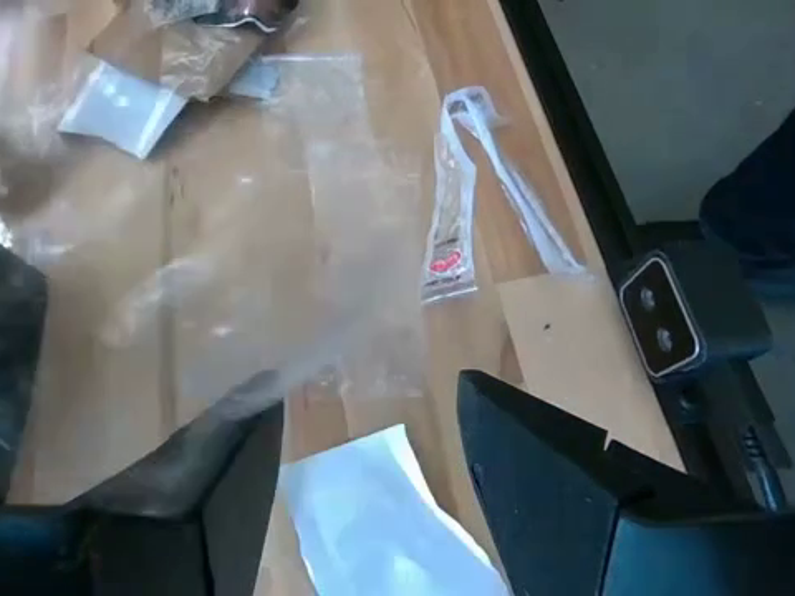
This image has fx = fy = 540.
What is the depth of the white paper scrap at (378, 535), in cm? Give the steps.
True span ≈ 6.8 cm
Endpoints: (303, 562), (444, 513)
Span in pixels = sqrt((444 - 303)^2 + (562 - 513)^2) = 149 px
Distance from the camera = focal length * true span / span in pixels = 540 * 6.8 / 149 = 24.6 cm
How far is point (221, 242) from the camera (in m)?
0.322
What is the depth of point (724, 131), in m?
1.082
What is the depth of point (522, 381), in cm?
25.3
